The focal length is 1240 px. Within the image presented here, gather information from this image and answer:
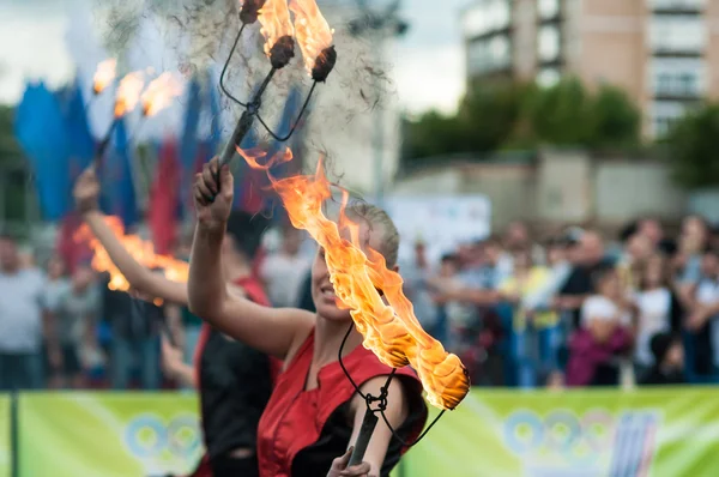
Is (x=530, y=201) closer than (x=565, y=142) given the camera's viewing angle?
Yes

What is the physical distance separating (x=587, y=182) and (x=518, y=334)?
40696 millimetres

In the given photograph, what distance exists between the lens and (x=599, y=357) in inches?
367

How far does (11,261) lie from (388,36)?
761 centimetres

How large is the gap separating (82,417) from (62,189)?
97.1 inches

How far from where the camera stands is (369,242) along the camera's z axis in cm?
344

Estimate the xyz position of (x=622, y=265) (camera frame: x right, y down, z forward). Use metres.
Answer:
(2.21, 0.23, 10.42)

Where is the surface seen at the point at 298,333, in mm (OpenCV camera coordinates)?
(-190, 299, 3891)

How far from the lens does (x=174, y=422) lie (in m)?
7.69

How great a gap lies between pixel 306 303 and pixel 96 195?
1147 mm

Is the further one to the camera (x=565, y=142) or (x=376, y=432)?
(x=565, y=142)

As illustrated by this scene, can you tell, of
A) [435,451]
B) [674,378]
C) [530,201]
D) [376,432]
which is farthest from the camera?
[530,201]

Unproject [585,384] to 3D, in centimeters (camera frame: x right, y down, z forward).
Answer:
(171, 110, 941)

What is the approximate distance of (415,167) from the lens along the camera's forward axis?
78.1 meters

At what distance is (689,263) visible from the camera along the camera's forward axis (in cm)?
1012

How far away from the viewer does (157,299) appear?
16.1ft

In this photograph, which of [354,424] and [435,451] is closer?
[354,424]

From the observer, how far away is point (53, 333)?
11.9 meters

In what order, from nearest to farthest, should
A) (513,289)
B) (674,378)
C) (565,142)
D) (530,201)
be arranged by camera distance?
(674,378)
(513,289)
(530,201)
(565,142)

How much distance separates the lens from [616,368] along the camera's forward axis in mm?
9336

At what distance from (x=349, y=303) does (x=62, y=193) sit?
6.81m

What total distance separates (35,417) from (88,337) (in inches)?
180

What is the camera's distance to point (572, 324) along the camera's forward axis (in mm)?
10375
